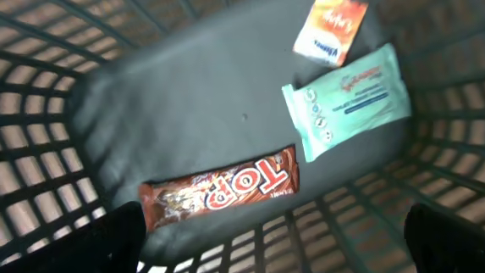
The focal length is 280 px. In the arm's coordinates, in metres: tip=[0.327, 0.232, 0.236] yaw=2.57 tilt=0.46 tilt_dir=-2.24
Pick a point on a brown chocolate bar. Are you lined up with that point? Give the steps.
Brown chocolate bar: pixel (219, 198)
Spot straight below the gripper: (262, 151)
Offset right in the image ≈ -0.045 m
Offset up in the image ≈ -0.048 m
Image right, in the arm's axes = (cos(yaw), sin(yaw)) = (cos(2.57), sin(2.57)) = (-0.841, 0.541)
Image up, in the arm's axes = (-sin(yaw), cos(yaw)) = (-0.541, -0.841)
Move = offset right * image right + offset up * image up = -0.045 * (-0.841, 0.541) + (-0.048) * (-0.541, -0.841) = (0.064, 0.016) m
New position = tip + move = (0.327, 0.232) + (0.064, 0.016) = (0.391, 0.248) m
Distance to move = sqrt(0.064^2 + 0.016^2) = 0.066 m
Lined up (within 0.02 m)? 0.066 >= 0.02, so no
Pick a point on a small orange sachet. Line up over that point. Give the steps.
Small orange sachet: pixel (331, 24)
Spot straight below the gripper: (262, 151)
Offset right in the image ≈ 0.069 m
Offset up in the image ≈ 0.133 m
Image right, in the arm's axes = (cos(yaw), sin(yaw)) = (cos(2.57), sin(2.57)) = (-0.841, 0.541)
Image up, in the arm's axes = (-sin(yaw), cos(yaw)) = (-0.541, -0.841)
Move = offset right * image right + offset up * image up = 0.069 * (-0.841, 0.541) + 0.133 * (-0.541, -0.841) = (-0.130, -0.075) m
New position = tip + move = (0.327, 0.232) + (-0.130, -0.075) = (0.197, 0.157) m
Distance to move = sqrt((-0.130)^2 + (-0.075)^2) = 0.150 m
Lined up before the move (within 0.02 m)? 0.150 >= 0.02, so no
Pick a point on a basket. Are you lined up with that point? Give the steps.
Basket: pixel (59, 26)
Spot straight below the gripper: (262, 151)
Offset right in the image ≈ -0.159 m
Offset up in the image ≈ 0.106 m
Image right, in the arm's axes = (cos(yaw), sin(yaw)) = (cos(2.57), sin(2.57)) = (-0.841, 0.541)
Image up, in the arm's axes = (-sin(yaw), cos(yaw)) = (-0.541, -0.841)
Move = offset right * image right + offset up * image up = -0.159 * (-0.841, 0.541) + 0.106 * (-0.541, -0.841) = (0.076, -0.175) m
New position = tip + move = (0.327, 0.232) + (0.076, -0.175) = (0.403, 0.057) m
Distance to move = sqrt(0.076^2 + (-0.175)^2) = 0.191 m
Lined up (within 0.02 m)? 0.191 >= 0.02, so no
